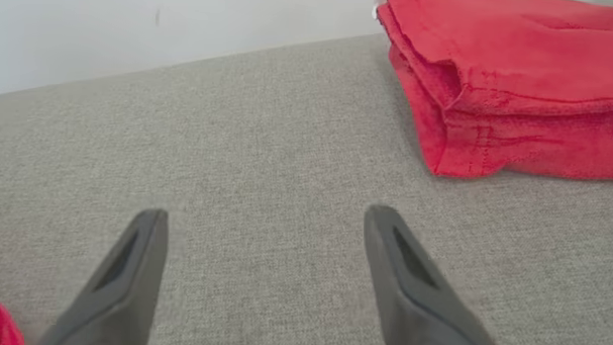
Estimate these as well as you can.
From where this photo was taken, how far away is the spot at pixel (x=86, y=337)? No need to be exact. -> 3 inches.
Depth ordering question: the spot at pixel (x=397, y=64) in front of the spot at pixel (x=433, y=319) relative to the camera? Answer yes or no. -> No.
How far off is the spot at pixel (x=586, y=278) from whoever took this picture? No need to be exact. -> 7 inches.
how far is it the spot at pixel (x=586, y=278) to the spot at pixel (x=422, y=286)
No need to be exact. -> 5 inches.
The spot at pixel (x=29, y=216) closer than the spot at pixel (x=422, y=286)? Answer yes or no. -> No.
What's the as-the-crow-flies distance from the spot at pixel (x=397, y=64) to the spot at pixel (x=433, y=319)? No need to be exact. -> 9 inches.
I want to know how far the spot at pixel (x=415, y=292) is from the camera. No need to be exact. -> 3 inches.
